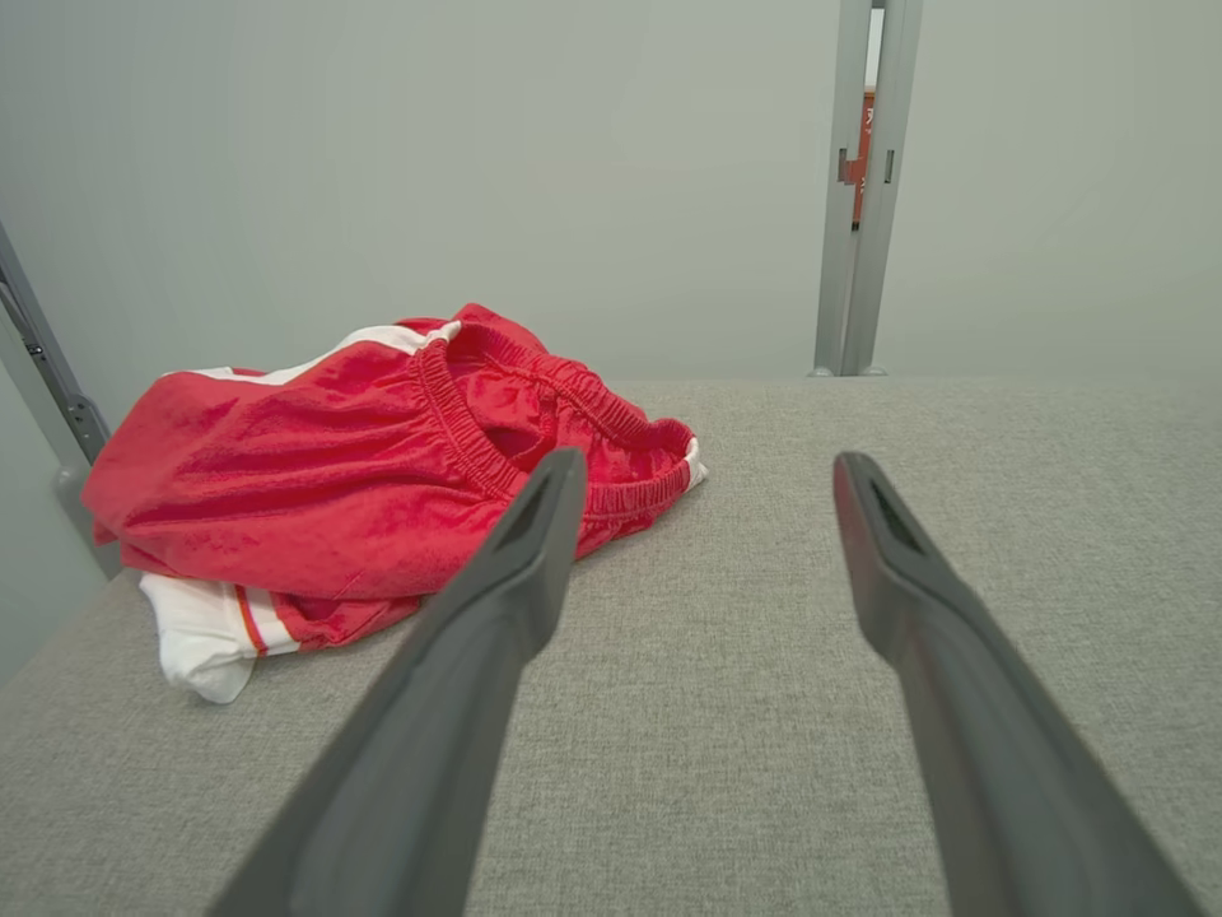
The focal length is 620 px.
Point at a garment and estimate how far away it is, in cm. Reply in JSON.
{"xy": [360, 484], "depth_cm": 27.8}
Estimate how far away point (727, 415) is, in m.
0.42
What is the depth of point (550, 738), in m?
0.22
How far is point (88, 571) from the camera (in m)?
0.62
